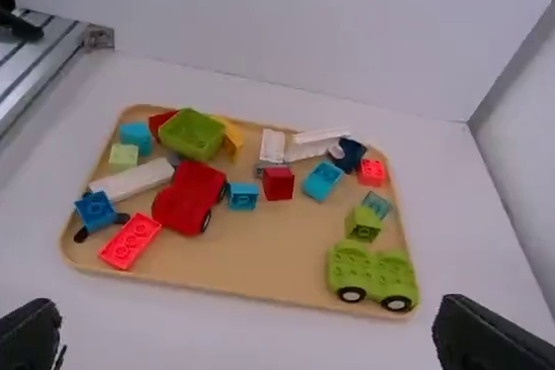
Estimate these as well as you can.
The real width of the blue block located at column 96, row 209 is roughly 3.2 cm.
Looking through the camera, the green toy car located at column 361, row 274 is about 40.9 cm away.
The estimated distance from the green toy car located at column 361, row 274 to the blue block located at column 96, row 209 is 28.1 cm.
